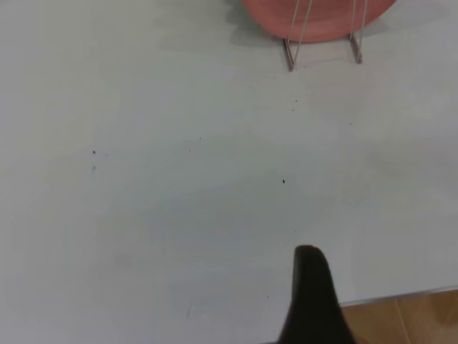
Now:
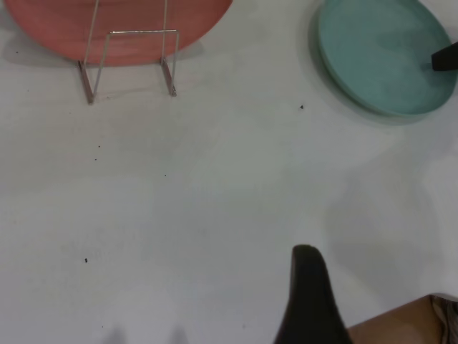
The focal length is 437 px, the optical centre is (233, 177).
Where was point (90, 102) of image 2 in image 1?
[290, 69]
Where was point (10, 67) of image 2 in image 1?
[234, 47]
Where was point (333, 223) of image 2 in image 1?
out of view
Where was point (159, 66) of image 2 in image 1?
[348, 41]
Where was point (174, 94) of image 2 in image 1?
[360, 62]
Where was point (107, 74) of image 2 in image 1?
[305, 49]
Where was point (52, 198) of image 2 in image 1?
[260, 135]
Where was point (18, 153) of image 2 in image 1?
[237, 104]
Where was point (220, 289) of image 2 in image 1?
[399, 218]
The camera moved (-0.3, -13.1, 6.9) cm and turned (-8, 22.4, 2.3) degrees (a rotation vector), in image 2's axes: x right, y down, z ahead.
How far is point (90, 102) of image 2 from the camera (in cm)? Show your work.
Same point in image 1: (290, 69)
Lens distortion: small
With the camera's turn undone = (290, 69) rotated by (8, -22.4, -2.3) degrees = (108, -2)
Parallax in y = -2 - 102 = -104 px
Pixels from centre = -2 - 177 = -179 px
Depth = (focal length × move down - pixels from centre × move ahead) / parallax = (437 × (-13.1) - (-179) × 6.9) / (-104) = (-5724.7 - (-1235.1)) / (-104) = -4489.6 / (-104) = 43.2 cm
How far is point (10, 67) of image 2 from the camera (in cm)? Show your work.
Same point in image 1: (234, 47)
Lens distortion: small
With the camera's turn undone = (234, 47) rotated by (8, -22.4, -2.3) degrees = (41, -34)
Parallax in y = -34 - 67 = -101 px
Pixels from centre = -34 - 177 = -211 px
Depth = (focal length × move down - pixels from centre × move ahead) / parallax = (437 × (-13.1) - (-211) × 6.9) / (-101) = (-5724.7 - (-1455.9)) / (-101) = -4268.8 / (-101) = 42.3 cm
